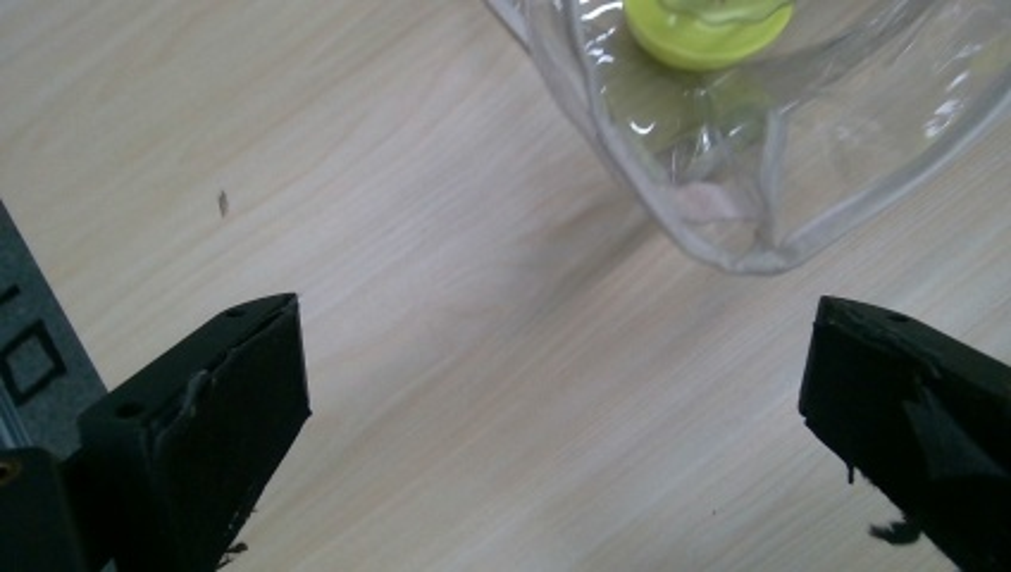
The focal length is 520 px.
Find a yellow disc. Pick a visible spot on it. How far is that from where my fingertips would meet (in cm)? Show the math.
Where the fingertips would meet: pixel (549, 320), depth ≈ 11.4 cm
Yellow disc: pixel (699, 46), depth ≈ 25.6 cm
Ahead = object depth - fingertip depth = 25.6 - 11.4 = 14.2 cm
Right of the fingertips ≈ 8.7 cm
Down from the fingertips ≈ -12.7 cm
Straight-line distance = √(ahead² + right² + down²) = √(14.2² + 8.7² + (-12.7)²) = 20.9 cm
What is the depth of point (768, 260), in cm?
16.1
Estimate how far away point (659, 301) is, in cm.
27.9
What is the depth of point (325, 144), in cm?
30.7
